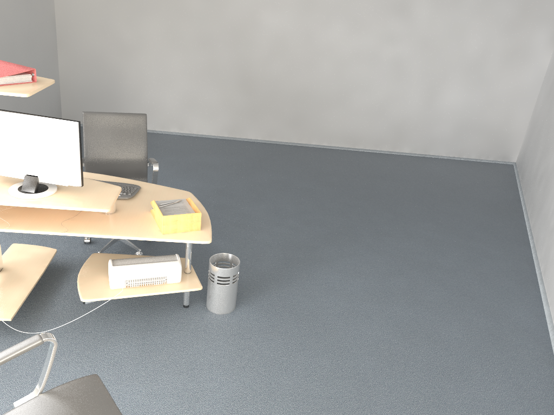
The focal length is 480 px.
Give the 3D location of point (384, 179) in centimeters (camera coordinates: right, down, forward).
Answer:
(142, -37, 631)

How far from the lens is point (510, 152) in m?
7.66

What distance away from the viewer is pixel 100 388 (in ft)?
6.27

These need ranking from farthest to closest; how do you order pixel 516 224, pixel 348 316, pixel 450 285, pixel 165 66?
pixel 165 66
pixel 516 224
pixel 450 285
pixel 348 316

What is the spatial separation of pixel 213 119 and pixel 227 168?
53.0 inches

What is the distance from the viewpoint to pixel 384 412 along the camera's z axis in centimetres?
268

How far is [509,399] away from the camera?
2.88m

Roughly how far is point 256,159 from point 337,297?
10.5 ft

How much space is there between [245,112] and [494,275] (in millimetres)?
4174

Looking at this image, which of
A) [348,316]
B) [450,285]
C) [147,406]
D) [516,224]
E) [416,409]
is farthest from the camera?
[516,224]

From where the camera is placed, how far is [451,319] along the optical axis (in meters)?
3.58

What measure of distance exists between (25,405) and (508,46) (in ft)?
24.2

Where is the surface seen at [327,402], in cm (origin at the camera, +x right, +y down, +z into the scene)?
(28, 110, 269)

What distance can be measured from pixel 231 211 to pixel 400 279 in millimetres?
1796

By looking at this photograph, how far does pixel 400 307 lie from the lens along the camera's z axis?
11.9 feet

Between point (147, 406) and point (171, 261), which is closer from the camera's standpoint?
point (147, 406)

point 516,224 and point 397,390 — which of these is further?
point 516,224

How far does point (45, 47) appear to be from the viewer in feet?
19.8

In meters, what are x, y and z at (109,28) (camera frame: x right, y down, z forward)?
(-2.24, -2.40, 6.41)

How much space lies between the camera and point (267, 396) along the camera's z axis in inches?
105

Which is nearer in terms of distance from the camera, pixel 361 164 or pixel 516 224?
pixel 516 224

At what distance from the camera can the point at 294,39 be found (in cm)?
667

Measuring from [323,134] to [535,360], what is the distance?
4676mm
